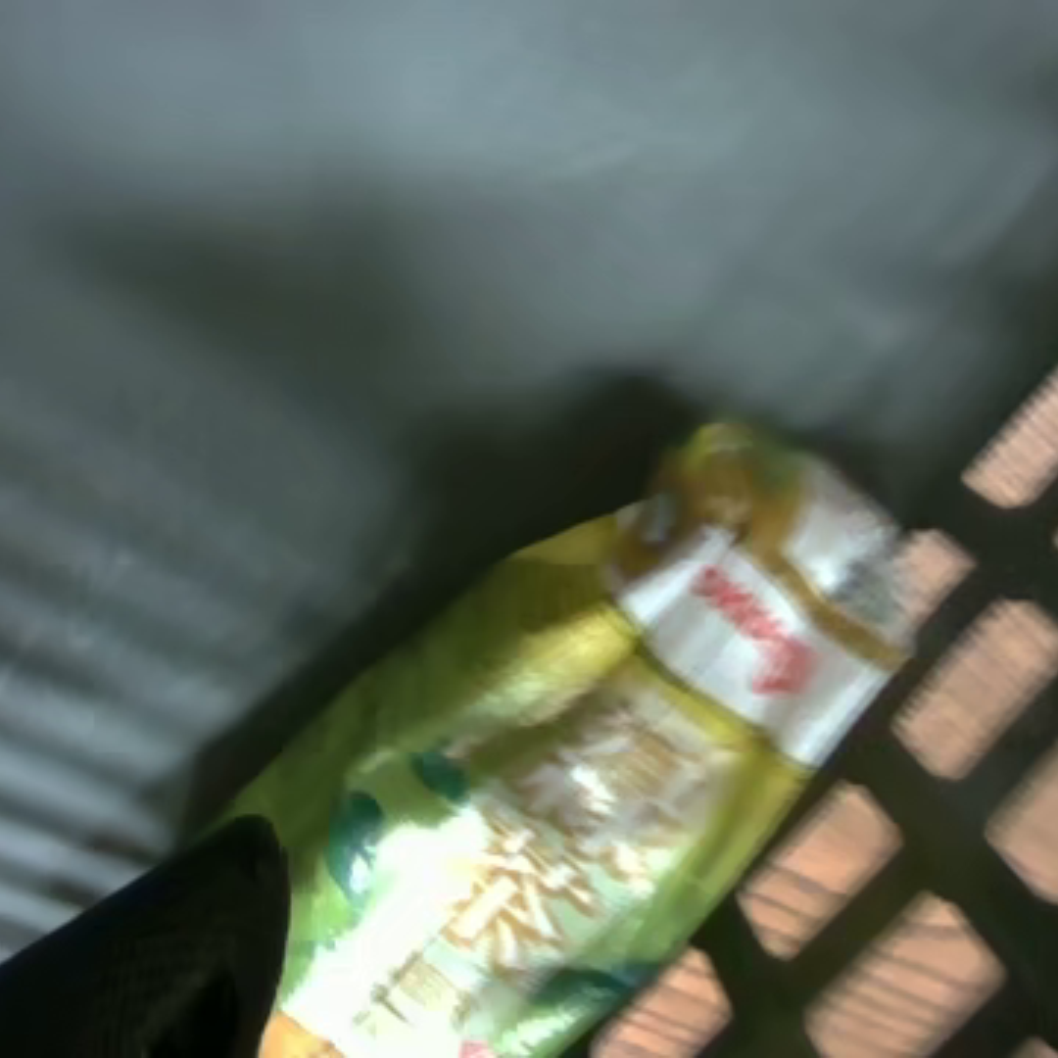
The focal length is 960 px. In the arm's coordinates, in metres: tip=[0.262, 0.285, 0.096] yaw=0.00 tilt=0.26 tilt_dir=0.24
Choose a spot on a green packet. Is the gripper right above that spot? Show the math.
Green packet: at (524, 803)
Spot straight below the gripper: (590, 686)
Offset right in the picture: about -0.009 m
Offset up in the picture: about -0.014 m
Picture right, in the arm's axes = (cos(yaw), sin(yaw)) = (cos(0.00), sin(0.00)) = (1.000, 0.000)
Picture up, in the arm's axes = (-sin(yaw), cos(yaw)) = (0.000, 1.000)
Move = offset right * picture right + offset up * picture up = -0.009 * (1.000, 0.000) + (-0.014) * (0.000, 1.000) = (-0.009, -0.014) m
New position = tip + move = (0.262, 0.285) + (-0.009, -0.014) = (0.253, 0.271) m
Distance to move = sqrt((-0.009)^2 + (-0.014)^2) = 0.017 m
Lined up (within 0.02 m)? 0.017 < 0.02, so yes
